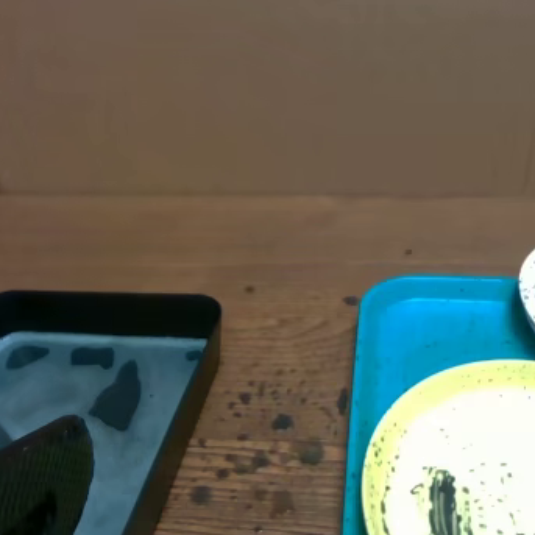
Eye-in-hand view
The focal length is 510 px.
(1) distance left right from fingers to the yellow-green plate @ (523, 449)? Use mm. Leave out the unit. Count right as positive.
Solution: +104
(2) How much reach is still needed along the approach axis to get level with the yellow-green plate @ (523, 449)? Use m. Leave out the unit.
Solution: 0.137
